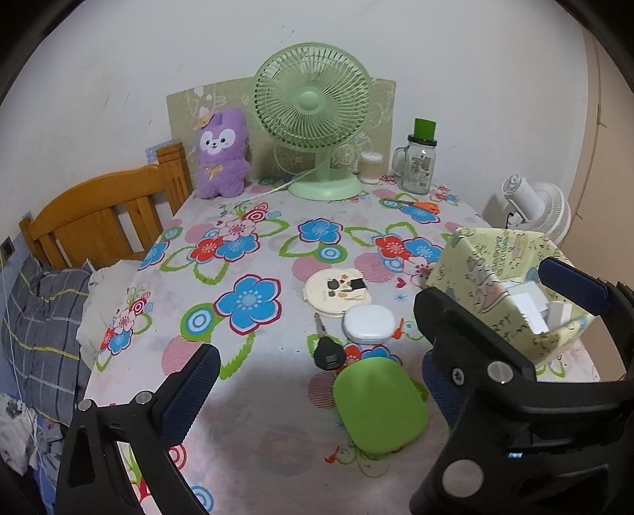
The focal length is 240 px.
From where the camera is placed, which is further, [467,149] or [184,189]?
[467,149]

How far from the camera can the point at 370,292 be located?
11.75 inches

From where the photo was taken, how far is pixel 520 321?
0.14m

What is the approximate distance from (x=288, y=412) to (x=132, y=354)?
0.663 ft

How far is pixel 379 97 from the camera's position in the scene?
1.626 feet

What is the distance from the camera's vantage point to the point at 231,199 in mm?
512

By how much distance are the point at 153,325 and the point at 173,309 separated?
1.41 inches

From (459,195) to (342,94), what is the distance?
1.952 feet

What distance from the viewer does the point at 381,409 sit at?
0.604ft

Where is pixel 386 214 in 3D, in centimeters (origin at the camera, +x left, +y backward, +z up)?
(-13.1, -45.4, 12.3)

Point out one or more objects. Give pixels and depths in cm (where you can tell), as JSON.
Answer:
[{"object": "green case", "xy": [379, 404], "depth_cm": 18.8}, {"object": "desk", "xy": [254, 380], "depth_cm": 21.2}, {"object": "wooden headboard", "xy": [107, 214]}]

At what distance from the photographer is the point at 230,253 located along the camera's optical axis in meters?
0.36

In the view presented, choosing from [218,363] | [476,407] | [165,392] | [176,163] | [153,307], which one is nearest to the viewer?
[476,407]

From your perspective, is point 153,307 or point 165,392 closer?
point 165,392

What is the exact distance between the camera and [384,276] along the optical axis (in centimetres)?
32.0

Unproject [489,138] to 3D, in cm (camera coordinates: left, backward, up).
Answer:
(-57.1, -56.8, 46.5)

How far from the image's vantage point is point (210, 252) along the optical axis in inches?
14.29

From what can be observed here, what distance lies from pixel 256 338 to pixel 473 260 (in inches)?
9.19
